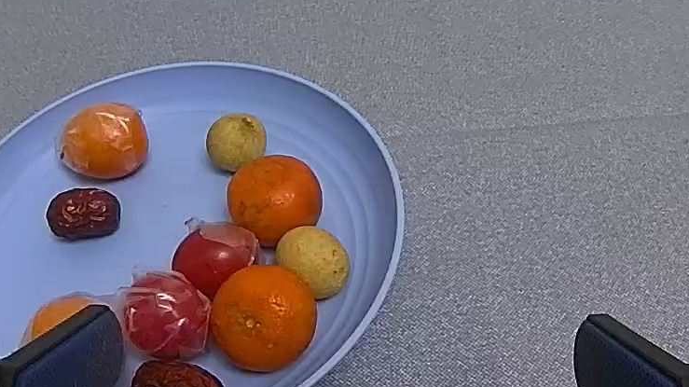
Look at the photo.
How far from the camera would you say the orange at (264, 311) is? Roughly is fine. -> 9 inches
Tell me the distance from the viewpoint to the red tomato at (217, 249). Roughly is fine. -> 10 inches
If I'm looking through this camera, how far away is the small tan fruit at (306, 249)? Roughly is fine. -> 10 inches
